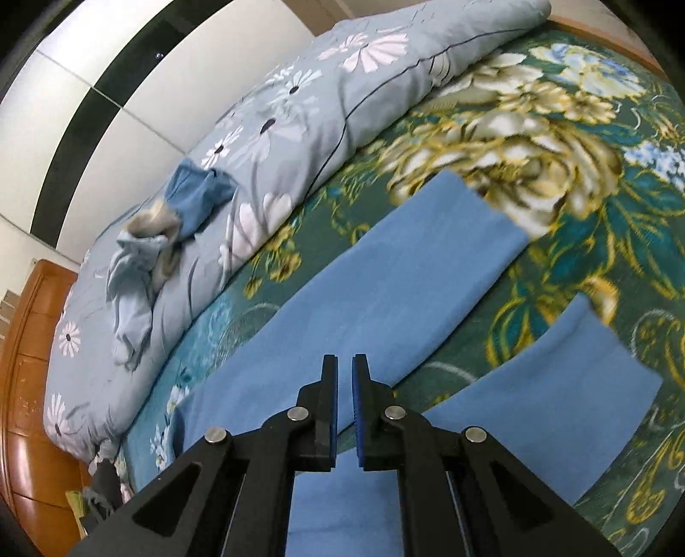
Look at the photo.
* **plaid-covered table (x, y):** Can't see any plaid-covered table
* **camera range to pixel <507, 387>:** 12 cm
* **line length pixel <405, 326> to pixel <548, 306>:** 10 cm
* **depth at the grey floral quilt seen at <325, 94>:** 27 cm
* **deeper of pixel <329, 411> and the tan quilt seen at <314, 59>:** Not in view
